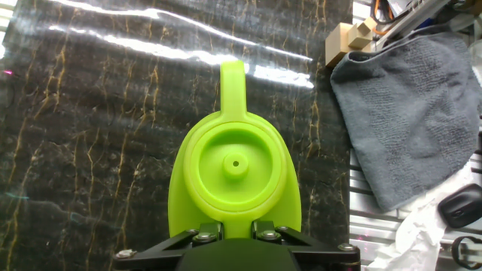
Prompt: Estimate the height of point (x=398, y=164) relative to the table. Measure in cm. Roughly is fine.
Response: 2 centimeters

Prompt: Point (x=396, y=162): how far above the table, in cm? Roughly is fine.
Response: 2 centimeters

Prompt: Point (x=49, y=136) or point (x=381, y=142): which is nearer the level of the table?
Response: point (x=49, y=136)

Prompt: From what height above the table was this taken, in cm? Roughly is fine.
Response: 56 centimeters

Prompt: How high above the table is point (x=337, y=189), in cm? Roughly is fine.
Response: 0 centimeters

